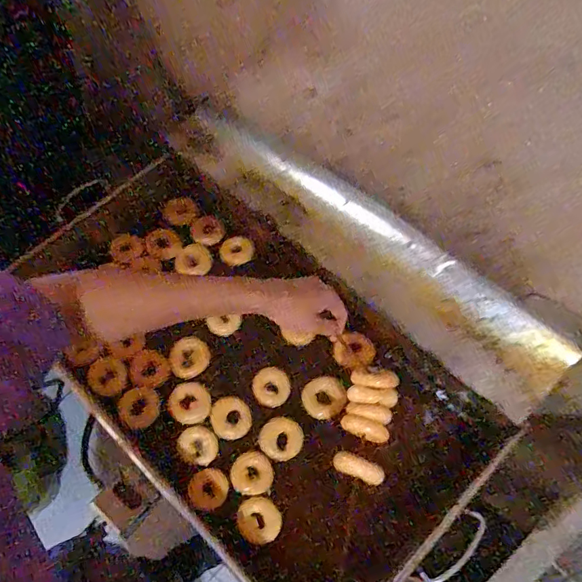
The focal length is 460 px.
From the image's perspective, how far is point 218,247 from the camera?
1003 mm

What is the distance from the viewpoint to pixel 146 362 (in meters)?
0.84

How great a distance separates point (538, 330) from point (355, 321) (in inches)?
11.91

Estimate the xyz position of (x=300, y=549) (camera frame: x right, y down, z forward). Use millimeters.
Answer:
(15, 424, 706)

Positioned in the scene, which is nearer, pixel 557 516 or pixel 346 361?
pixel 557 516

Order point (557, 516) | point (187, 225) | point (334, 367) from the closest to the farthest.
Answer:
point (557, 516) < point (334, 367) < point (187, 225)

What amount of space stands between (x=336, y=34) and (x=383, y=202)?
265 millimetres

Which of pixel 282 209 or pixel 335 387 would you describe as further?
pixel 282 209

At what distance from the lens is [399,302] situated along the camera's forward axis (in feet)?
2.86

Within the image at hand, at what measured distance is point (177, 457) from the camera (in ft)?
2.51

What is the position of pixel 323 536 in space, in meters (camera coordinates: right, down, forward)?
(0.053, 0.404, 0.716)

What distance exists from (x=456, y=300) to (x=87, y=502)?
778 mm

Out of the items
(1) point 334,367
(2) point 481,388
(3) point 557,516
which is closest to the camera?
(3) point 557,516

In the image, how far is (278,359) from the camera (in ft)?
2.89

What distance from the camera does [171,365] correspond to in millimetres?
841

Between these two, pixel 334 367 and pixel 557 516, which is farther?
pixel 334 367

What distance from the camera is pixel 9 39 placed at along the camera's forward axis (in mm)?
391

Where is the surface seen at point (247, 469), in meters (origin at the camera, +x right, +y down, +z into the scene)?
(-0.077, 0.315, 0.768)

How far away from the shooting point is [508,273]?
758 millimetres

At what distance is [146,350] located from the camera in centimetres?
84.4

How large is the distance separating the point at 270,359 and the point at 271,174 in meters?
0.35

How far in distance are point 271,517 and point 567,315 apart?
1.838ft

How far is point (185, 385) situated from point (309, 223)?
15.70 inches
